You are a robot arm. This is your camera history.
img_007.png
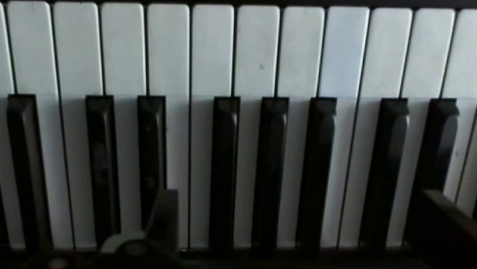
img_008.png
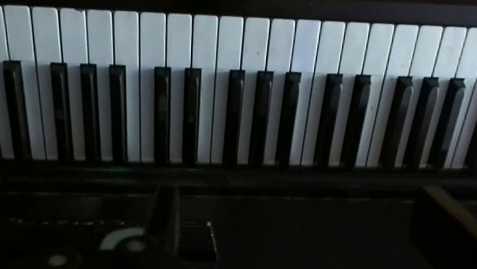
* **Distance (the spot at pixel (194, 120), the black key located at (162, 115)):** 3.1 centimetres.
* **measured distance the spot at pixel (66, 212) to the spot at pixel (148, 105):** 13.4 centimetres.
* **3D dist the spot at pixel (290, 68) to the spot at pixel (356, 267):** 19.0 centimetres.
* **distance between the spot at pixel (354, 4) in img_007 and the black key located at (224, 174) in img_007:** 11.5 centimetres.
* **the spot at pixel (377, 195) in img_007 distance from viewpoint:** 26.2 centimetres.
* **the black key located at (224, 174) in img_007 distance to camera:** 25.2 centimetres.
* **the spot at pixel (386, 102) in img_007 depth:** 25.2 centimetres.
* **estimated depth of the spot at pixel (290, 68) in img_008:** 42.4 centimetres.
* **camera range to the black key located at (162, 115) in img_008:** 41.6 centimetres.
